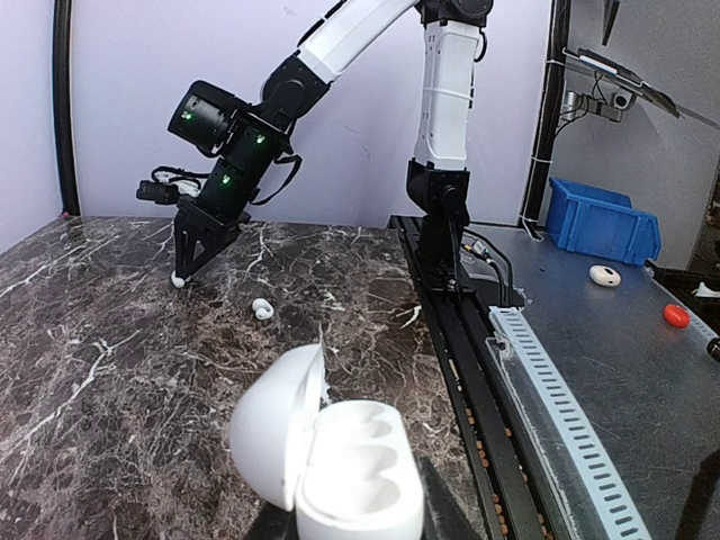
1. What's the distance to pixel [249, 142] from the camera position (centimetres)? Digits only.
39.3
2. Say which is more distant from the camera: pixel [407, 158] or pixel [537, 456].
pixel [407, 158]
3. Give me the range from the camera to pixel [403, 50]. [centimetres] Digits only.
62.0
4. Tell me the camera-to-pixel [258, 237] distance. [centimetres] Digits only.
60.9
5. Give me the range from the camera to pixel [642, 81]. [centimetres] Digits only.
48.0
